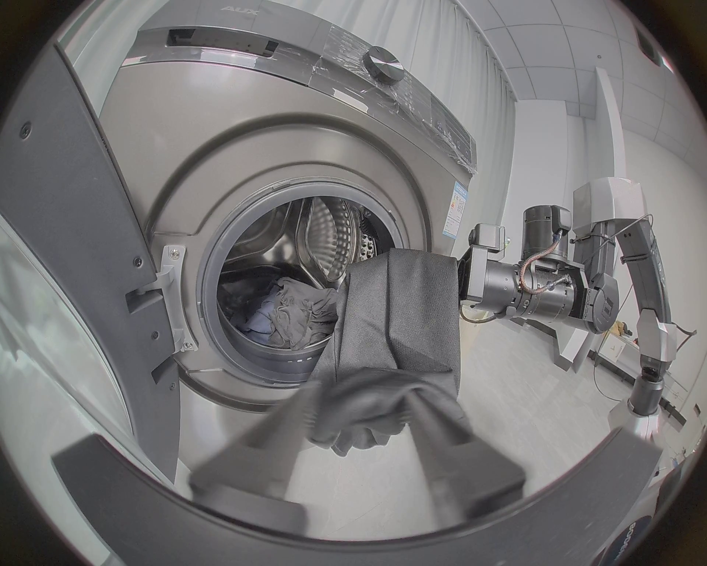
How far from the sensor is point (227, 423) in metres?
0.245

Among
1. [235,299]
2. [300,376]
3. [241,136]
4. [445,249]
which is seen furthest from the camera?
[235,299]

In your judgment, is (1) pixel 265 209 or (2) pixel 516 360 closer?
(1) pixel 265 209

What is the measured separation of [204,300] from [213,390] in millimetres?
154

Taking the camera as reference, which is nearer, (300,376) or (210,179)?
(210,179)

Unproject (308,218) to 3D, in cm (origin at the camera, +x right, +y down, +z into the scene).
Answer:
(-11.7, -17.0, 48.8)

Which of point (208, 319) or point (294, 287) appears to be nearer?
point (208, 319)

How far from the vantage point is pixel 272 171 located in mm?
174

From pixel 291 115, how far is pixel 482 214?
2111mm

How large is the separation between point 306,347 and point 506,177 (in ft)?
9.070

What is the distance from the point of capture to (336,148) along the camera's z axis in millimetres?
197

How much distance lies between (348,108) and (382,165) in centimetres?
8.7

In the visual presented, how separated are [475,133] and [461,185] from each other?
5.115 feet

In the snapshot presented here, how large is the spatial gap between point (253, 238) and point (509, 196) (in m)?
2.761

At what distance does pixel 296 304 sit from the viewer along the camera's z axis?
0.387 meters

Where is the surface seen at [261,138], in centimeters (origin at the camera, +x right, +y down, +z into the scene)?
(-9.0, -14.4, 15.2)

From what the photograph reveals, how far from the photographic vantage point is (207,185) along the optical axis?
0.144m

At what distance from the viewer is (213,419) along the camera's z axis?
0.228 meters

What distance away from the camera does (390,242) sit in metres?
0.301

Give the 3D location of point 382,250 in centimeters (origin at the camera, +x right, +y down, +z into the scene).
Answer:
(5.4, -5.8, 33.9)

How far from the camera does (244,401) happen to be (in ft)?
0.839

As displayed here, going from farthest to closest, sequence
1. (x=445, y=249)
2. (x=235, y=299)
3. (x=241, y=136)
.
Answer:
1. (x=235, y=299)
2. (x=445, y=249)
3. (x=241, y=136)

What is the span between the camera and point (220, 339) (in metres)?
0.203
